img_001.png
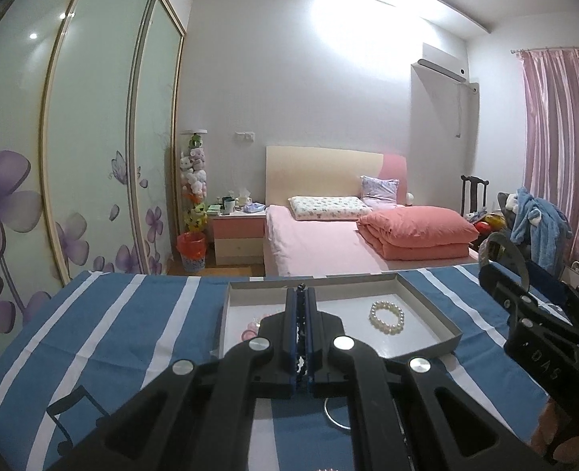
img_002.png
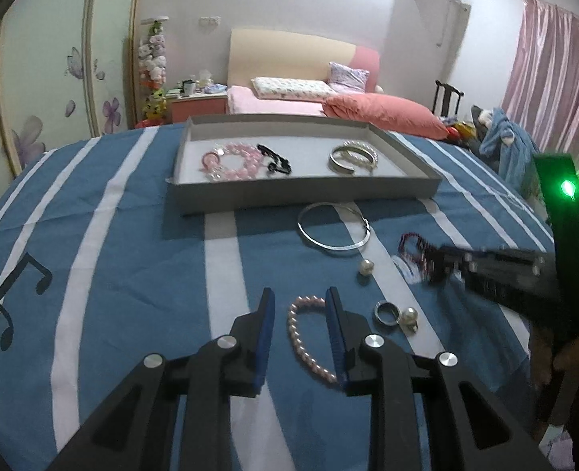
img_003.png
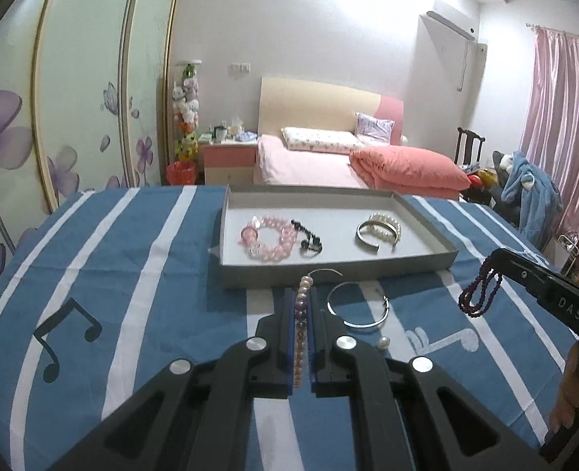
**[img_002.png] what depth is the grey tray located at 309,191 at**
Roughly 0.24 meters.

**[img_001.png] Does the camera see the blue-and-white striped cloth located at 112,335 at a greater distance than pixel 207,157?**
No.

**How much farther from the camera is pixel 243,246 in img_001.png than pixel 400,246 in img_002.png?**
1.87 meters.

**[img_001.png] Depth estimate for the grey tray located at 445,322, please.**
Roughly 0.31 meters.

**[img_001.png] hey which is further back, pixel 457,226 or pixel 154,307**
Pixel 457,226.

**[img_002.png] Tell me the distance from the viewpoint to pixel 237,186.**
Roughly 0.21 meters.

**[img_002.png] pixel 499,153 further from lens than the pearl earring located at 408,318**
Yes.

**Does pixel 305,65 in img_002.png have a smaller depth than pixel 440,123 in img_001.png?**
Yes.

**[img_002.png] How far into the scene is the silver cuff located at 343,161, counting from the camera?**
Roughly 0.34 meters.

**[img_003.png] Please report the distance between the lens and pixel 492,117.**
Roughly 1.90 meters.

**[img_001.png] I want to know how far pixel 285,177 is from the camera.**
Roughly 2.24 meters.

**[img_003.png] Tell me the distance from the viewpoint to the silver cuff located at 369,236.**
Roughly 0.37 meters.

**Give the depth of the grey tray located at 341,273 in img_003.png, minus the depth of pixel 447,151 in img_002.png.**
-0.25 meters.

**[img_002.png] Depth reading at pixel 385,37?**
Roughly 1.81 meters.

